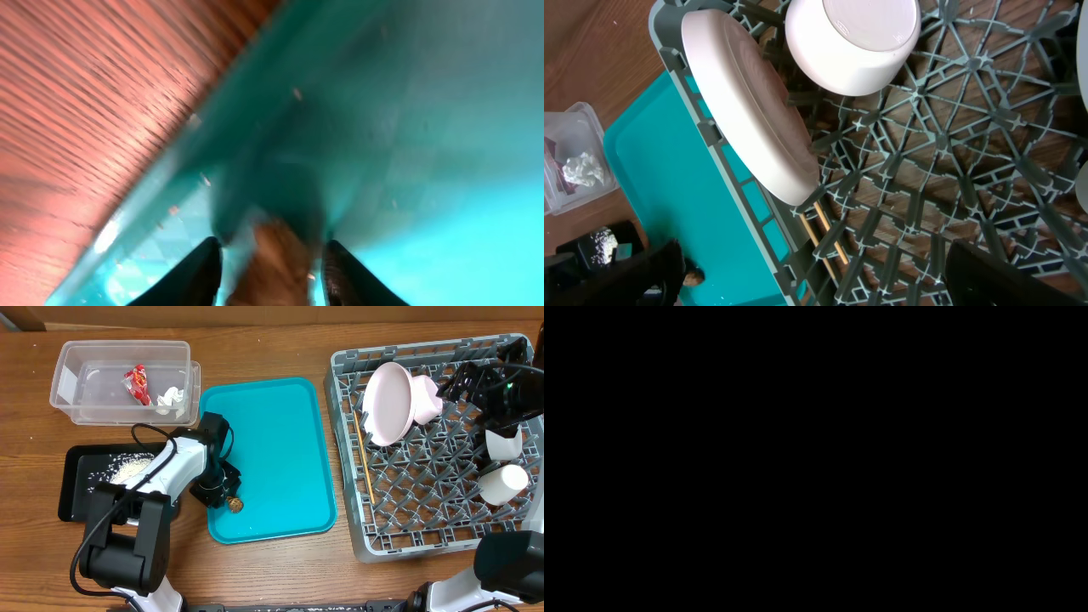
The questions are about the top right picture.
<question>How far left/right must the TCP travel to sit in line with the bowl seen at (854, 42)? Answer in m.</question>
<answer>That's 0.030 meters right.</answer>
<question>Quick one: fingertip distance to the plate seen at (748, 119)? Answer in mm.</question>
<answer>roughly 97 millimeters</answer>
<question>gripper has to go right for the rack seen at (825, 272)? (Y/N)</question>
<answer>Y</answer>
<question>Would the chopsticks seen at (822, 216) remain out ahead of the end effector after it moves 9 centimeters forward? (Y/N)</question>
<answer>Y</answer>
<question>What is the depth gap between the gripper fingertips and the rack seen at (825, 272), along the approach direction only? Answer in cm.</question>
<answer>Around 20.6 centimeters forward.</answer>
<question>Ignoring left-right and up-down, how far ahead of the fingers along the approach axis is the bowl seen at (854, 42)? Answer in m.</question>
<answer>Looks like 0.147 meters.</answer>
